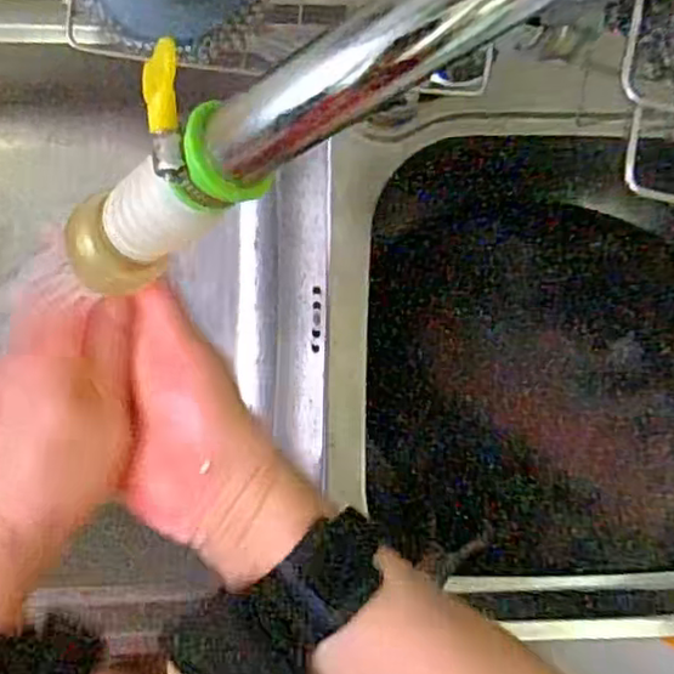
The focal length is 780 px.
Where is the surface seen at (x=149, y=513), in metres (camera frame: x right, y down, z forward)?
(-0.086, 0.080, 0.340)

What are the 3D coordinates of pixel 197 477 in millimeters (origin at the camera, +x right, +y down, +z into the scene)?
(-62, 61, 328)

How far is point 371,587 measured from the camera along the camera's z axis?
1.094 feet

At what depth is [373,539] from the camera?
34.5 centimetres

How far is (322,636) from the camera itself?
326 mm

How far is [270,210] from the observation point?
61.5 cm

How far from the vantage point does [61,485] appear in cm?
31.3

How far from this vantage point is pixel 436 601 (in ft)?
1.087

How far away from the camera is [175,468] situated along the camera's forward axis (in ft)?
1.081

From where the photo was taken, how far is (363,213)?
0.503m

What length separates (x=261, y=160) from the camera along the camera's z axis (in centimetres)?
20.7
